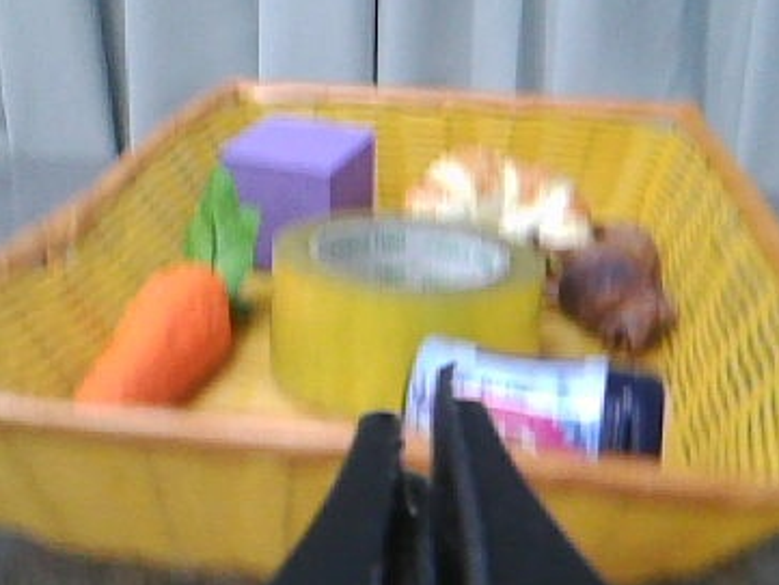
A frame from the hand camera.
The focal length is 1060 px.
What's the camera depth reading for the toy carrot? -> Close to 0.404 m.
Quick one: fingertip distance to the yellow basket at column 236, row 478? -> I'd put it at 0.172 m.
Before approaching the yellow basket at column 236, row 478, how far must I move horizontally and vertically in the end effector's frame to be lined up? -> Move 0.048 m to the left and 0.094 m down.
